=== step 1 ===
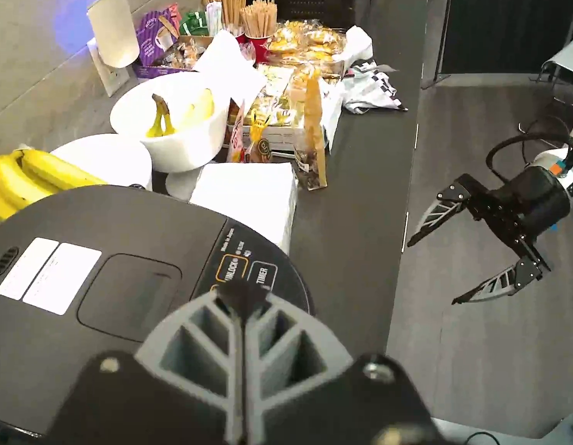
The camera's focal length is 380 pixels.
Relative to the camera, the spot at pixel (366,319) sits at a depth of 22.7 in.
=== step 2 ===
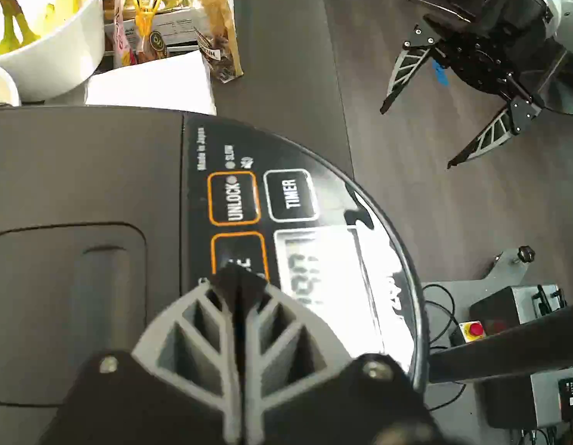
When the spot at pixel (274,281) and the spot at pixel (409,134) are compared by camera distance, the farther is the spot at pixel (409,134).
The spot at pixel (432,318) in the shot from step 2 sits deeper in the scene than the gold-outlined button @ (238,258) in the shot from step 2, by 43.5 in.
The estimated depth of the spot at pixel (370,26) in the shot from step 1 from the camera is 49.0 in.
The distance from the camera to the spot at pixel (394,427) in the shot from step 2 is 2.6 in.
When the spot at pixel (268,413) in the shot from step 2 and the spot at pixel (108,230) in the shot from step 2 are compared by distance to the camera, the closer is the spot at pixel (268,413) in the shot from step 2.
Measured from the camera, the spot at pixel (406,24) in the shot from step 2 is 76.0 in away.
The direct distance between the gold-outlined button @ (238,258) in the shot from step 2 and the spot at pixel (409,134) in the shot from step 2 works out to 64.2 in.
